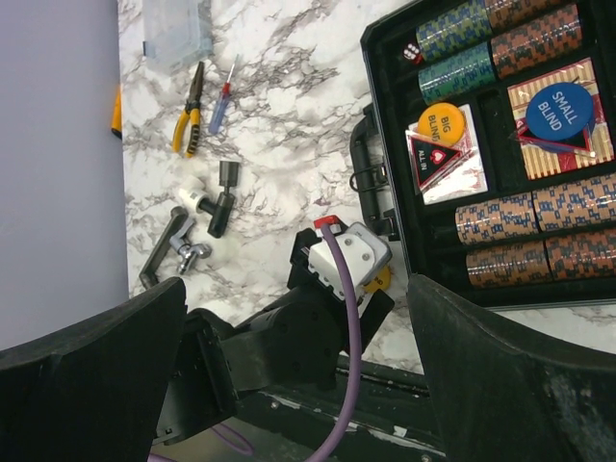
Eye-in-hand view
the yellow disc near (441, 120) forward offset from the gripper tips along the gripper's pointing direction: 25.8 cm.
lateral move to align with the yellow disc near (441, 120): Right by 14.2 cm.
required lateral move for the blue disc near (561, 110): Right.
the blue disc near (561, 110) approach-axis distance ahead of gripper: 20.1 cm.
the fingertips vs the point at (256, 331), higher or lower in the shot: Higher.
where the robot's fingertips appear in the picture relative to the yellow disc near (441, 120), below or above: Below.
